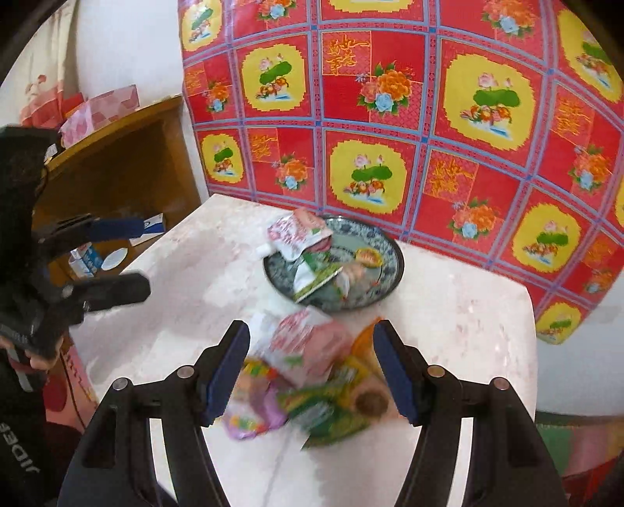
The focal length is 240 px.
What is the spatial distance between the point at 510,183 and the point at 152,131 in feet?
2.201

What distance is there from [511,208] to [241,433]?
393 millimetres

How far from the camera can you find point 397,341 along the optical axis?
9.5cm

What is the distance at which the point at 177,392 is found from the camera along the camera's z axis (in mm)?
60

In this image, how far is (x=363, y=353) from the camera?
20.6 centimetres

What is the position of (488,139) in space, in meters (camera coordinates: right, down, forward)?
(0.208, -0.144, 0.200)

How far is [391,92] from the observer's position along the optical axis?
0.226 metres

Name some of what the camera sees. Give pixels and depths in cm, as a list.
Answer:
- red-and-yellow floral cloth (429, 117): 22.5 cm
- small blue-and-white box (154, 224): 58.7 cm
- pink-and-white spouted pouch (298, 232): 29.6 cm
- green-and-white packet (316, 279): 24.7 cm
- small yellow jelly cup (367, 257): 28.4 cm
- blue-and-white patterned plate (392, 254): 30.6 cm

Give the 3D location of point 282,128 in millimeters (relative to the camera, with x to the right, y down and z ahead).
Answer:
(-47, -206, 329)

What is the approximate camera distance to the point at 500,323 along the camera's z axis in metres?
0.221

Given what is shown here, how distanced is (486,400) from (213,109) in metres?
0.511

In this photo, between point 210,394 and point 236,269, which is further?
point 236,269

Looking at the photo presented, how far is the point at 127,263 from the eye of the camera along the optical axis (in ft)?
1.679

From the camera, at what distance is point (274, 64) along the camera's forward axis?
25.5cm

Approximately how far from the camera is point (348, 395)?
178 mm

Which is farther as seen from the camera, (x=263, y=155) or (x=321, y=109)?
(x=263, y=155)

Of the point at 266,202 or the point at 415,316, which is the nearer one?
the point at 415,316

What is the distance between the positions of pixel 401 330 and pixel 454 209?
0.183 metres
